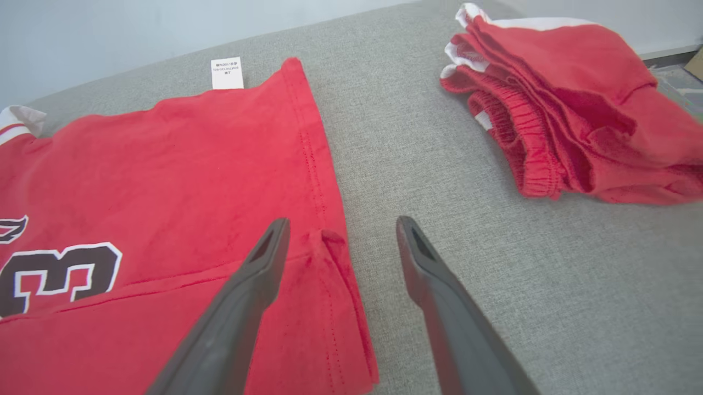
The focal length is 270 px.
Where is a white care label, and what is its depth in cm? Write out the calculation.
Position in the image: (226, 67)
Edge pixels: (212, 75), (241, 72)
Size in the image = √((241 − 212)² + (75 − 72)²) = 29 px
Real size ≈ 2.7 cm
Depth = focal length × real size / size in the image = 270 × 2.7 / 29 = 25.1 cm
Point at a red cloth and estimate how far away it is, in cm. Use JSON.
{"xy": [157, 187], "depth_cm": 18.8}
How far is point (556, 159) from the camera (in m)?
0.151
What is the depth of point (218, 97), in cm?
22.5
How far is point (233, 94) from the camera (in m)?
0.228
